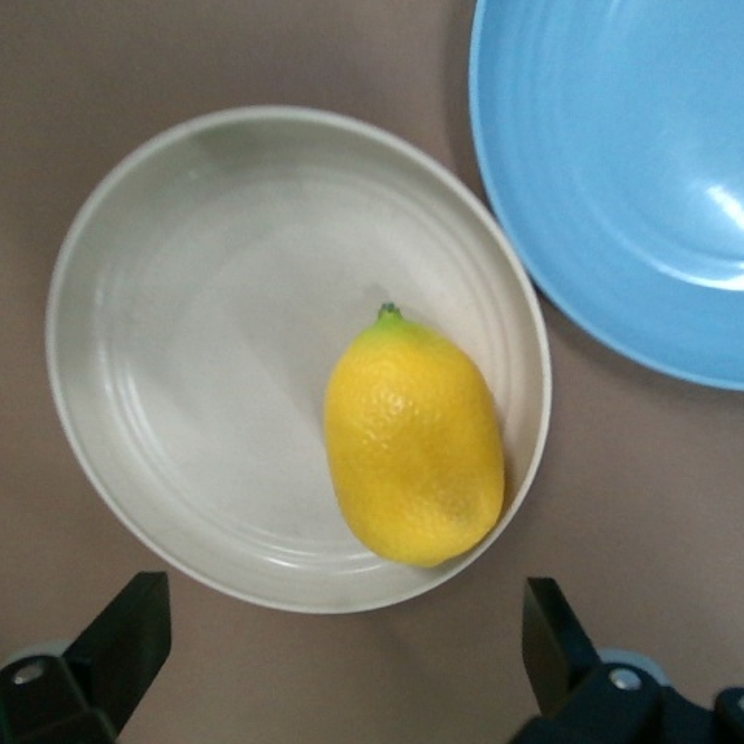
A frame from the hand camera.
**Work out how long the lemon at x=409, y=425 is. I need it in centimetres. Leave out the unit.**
9.1

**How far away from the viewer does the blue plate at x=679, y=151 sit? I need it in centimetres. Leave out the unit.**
19.6

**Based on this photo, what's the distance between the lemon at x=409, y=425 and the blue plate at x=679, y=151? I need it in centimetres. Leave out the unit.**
12.6

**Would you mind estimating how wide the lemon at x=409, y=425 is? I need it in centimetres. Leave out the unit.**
5.8

